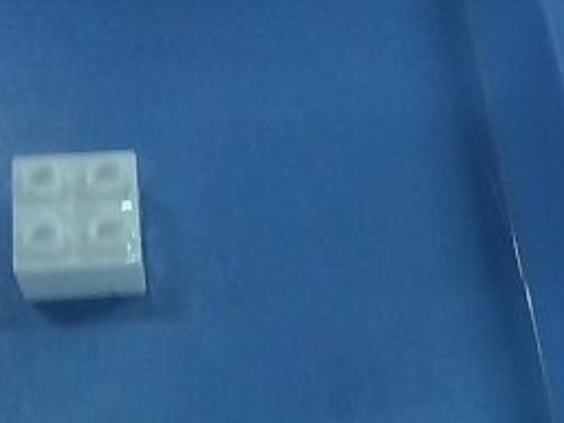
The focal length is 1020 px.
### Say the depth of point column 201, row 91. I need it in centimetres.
About 30.8 cm

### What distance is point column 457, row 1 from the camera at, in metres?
About 0.329 m

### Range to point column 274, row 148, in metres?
About 0.301 m

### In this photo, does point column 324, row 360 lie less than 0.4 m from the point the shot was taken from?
Yes

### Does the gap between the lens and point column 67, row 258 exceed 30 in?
No

